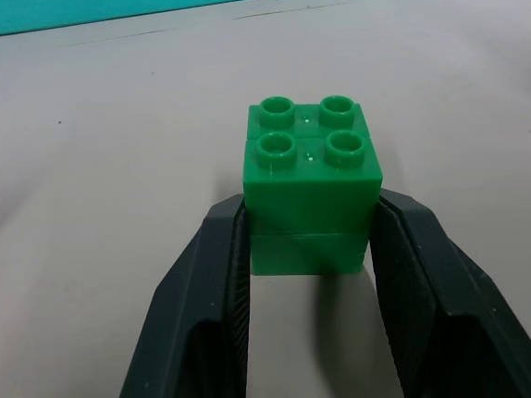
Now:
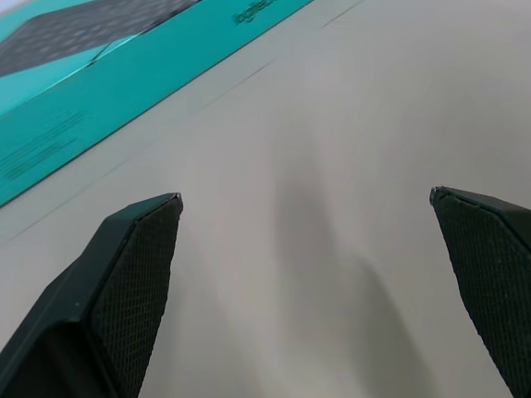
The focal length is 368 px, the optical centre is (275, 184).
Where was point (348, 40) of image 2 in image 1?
[223, 36]
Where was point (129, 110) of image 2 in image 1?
out of view
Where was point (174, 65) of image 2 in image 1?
[54, 4]
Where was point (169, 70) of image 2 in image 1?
[47, 7]
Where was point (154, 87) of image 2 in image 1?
[27, 16]
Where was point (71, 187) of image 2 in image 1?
out of view
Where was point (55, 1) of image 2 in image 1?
out of view
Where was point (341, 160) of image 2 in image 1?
[106, 111]
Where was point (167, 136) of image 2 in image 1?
[6, 56]
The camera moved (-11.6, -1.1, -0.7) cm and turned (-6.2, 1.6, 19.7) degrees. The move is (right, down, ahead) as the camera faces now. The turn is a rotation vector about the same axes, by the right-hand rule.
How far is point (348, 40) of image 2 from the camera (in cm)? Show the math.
In image 1: (223, 36)
Lens distortion: small
Without the rotation = (223, 36) rotated by (6.2, -1.6, -19.7) degrees = (153, 17)
Parallax in x = 153 − 348 = -195 px
Pixels from centre = 153 − 275 = -122 px
Depth = (focal length × move right − pixels from centre × move ahead) / parallax = (368 × (-11.6) − (-122) × (-0.7)) / (-195) = (-4268.8 − 85.4) / (-195) = -4354.2 / (-195) = 22.3 cm
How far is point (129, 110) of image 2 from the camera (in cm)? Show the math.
In image 1: out of view, so can't triangulate
Depth ≈ 20.9 cm
